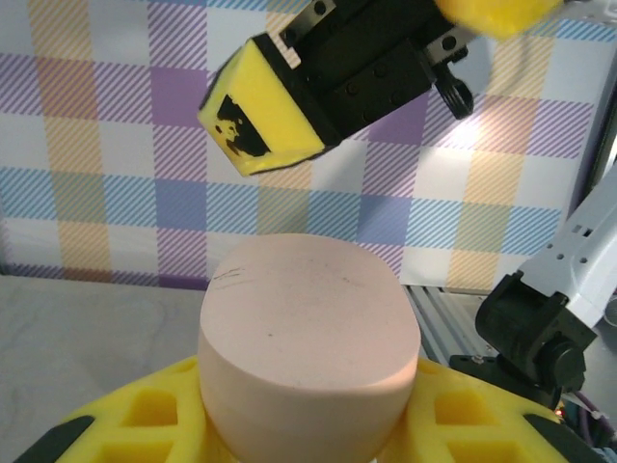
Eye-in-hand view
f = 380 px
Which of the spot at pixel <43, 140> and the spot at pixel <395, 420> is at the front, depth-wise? The spot at pixel <395, 420>.
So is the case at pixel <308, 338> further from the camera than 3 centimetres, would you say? Yes.
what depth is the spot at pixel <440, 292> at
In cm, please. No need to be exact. About 68 centimetres.
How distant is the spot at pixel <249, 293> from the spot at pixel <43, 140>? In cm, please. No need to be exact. About 71 centimetres.
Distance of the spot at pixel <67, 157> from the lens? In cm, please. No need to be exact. About 63 centimetres.
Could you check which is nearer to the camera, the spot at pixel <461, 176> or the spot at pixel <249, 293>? The spot at pixel <249, 293>.
